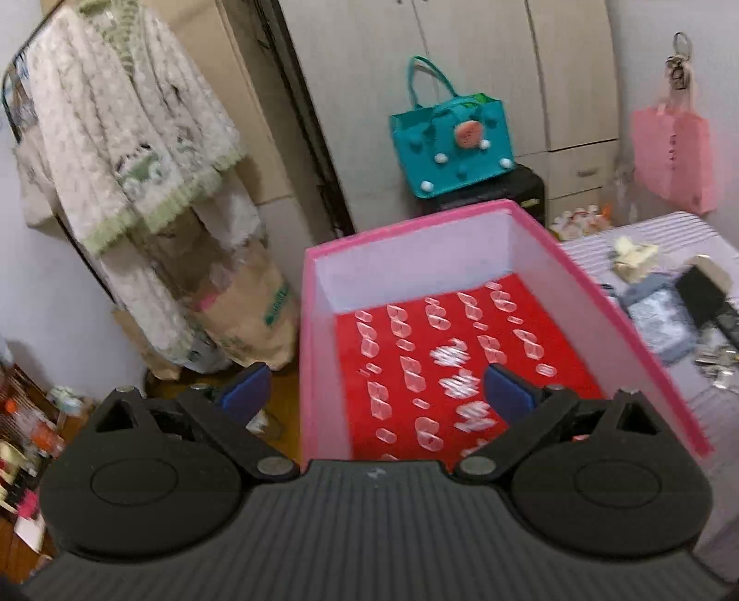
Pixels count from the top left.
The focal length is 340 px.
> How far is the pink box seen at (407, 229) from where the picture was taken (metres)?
roughly 0.322 m
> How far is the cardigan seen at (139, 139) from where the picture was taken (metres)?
roughly 0.591 m
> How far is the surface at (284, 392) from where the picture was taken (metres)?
roughly 1.202 m
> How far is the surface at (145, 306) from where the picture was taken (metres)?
roughly 0.684 m
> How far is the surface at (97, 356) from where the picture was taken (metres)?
roughly 0.999 m
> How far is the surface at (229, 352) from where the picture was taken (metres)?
roughly 1.011 m
